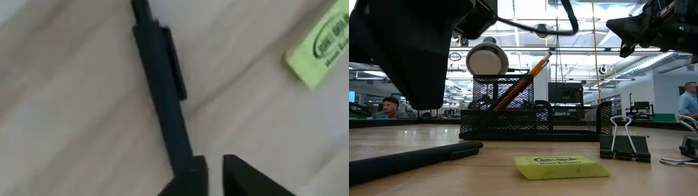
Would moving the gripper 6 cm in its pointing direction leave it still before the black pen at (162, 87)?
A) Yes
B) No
B
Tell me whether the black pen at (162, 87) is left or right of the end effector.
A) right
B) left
B
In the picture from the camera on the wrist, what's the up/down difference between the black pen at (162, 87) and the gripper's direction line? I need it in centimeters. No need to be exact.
2 cm up
